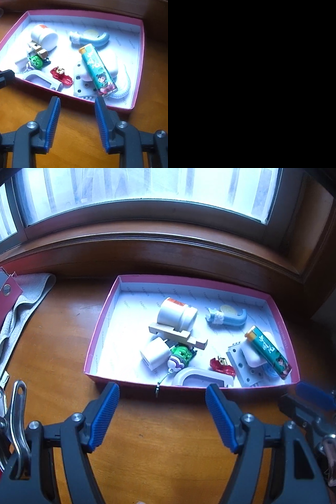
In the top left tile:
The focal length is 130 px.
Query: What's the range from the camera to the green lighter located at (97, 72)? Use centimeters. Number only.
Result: 16.1
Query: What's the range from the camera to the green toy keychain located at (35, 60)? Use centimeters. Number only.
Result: 21.9
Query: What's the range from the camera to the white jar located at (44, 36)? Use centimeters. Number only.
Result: 21.9
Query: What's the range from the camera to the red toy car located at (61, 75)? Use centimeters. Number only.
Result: 20.5
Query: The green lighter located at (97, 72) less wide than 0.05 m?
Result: yep
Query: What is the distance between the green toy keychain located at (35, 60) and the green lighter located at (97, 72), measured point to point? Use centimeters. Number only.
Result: 11.5
